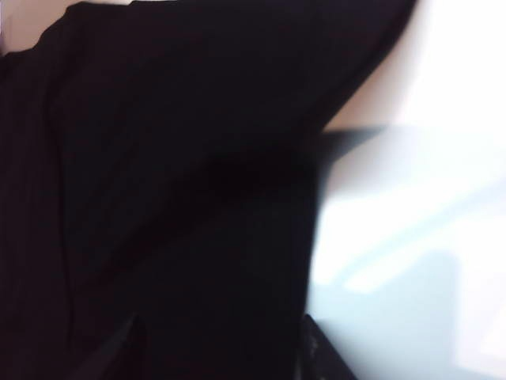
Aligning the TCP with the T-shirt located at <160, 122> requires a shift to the left.
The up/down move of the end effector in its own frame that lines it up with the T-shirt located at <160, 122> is 0.023 m up.
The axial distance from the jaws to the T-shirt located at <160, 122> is 0.089 m.
